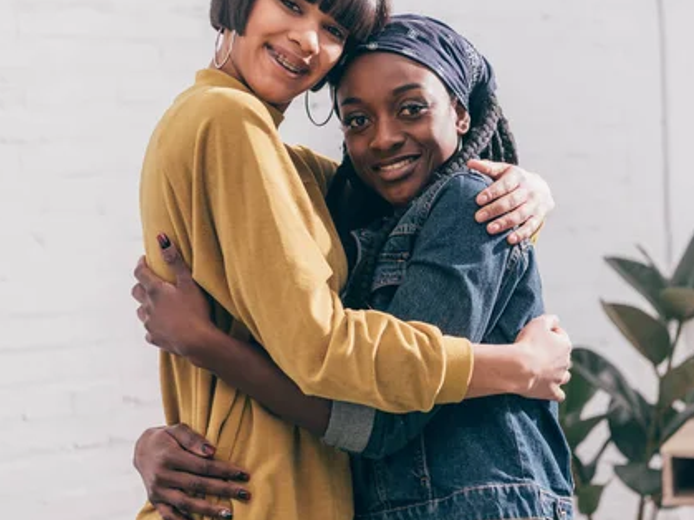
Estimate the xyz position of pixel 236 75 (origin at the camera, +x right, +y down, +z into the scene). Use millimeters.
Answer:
(-136, -226, 1408)

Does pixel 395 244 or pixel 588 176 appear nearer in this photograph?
pixel 395 244

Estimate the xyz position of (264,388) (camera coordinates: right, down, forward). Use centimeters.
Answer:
(-9, 14, 125)

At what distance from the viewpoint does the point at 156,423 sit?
254 centimetres

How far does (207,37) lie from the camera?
2588 mm

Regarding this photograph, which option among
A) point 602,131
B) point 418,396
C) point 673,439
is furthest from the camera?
point 602,131

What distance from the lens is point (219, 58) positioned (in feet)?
4.67

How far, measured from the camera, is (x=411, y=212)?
53.0 inches

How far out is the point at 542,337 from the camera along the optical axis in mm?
1354

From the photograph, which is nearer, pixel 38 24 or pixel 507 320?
pixel 507 320

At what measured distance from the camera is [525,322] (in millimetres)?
1397

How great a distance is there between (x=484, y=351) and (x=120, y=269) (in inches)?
54.1

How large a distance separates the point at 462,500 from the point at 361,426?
146 mm

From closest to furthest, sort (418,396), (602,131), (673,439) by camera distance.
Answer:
(418,396), (673,439), (602,131)

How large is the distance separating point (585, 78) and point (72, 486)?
1.65m

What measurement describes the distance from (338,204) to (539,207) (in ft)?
0.94

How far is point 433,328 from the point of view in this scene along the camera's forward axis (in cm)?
122

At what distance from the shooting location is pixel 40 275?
2.39 meters

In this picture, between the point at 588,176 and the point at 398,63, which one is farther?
the point at 588,176

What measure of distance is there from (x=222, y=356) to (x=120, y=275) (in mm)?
1276

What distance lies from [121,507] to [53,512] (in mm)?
154

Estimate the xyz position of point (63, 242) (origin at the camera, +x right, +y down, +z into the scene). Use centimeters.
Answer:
(-59, -4, 242)

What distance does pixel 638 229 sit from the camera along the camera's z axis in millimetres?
3063
